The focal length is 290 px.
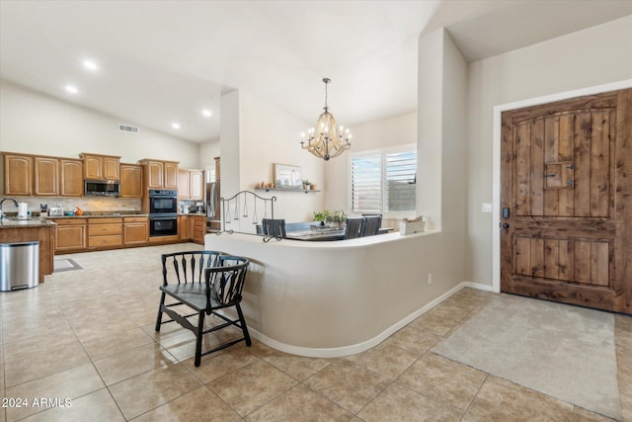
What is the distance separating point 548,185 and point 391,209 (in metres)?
2.92

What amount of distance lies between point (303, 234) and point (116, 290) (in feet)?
8.99

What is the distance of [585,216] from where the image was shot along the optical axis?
10.9 feet

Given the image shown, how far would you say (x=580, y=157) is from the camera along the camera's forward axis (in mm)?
3320

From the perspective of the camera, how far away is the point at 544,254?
359cm

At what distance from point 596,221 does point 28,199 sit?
10.6 meters

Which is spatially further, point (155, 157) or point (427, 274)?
point (155, 157)

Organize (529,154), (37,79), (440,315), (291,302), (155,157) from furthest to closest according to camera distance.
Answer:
(155,157)
(37,79)
(529,154)
(440,315)
(291,302)

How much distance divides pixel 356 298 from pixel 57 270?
19.1ft

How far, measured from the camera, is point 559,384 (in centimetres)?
193

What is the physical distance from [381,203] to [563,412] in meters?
4.80

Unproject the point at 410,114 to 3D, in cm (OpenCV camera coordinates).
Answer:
(189, -194, 589)

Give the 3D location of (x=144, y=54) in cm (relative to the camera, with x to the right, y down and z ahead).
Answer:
(-270, -246, 464)

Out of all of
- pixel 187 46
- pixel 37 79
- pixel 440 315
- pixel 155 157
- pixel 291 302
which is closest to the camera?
pixel 291 302

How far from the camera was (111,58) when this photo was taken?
194 inches

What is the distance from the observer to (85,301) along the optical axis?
3615 mm

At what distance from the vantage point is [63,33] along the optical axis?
14.4 ft

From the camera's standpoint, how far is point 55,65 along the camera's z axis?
5484 mm

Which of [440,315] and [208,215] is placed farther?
[208,215]

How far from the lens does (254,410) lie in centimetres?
169

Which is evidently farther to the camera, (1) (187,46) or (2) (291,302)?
(1) (187,46)

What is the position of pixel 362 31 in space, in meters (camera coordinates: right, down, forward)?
(0.58, -2.23, 3.65)

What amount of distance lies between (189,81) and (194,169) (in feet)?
14.6
